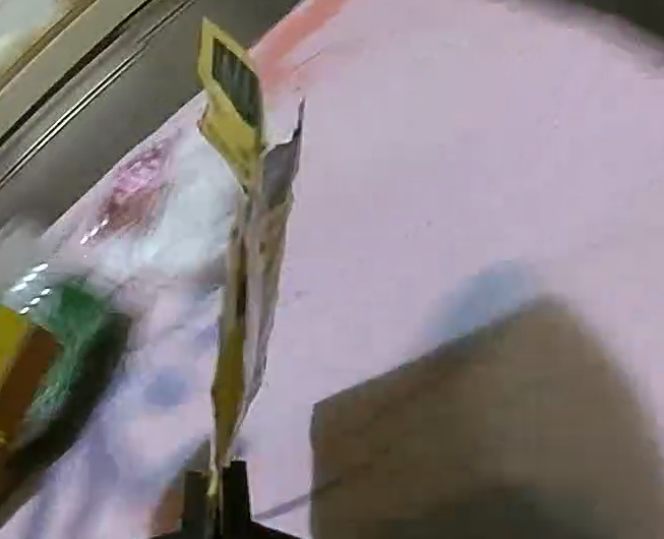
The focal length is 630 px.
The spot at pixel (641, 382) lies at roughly 13.4 centimetres from the camera.
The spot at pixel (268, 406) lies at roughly 20.2 centimetres from the camera.
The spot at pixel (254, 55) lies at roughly 48.2 centimetres from the camera.
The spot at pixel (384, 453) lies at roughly 16.4 centimetres from the camera.
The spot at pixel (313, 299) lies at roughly 22.6 centimetres from the camera.
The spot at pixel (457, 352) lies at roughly 17.3 centimetres from the camera.
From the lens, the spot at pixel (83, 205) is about 51.0 centimetres away.
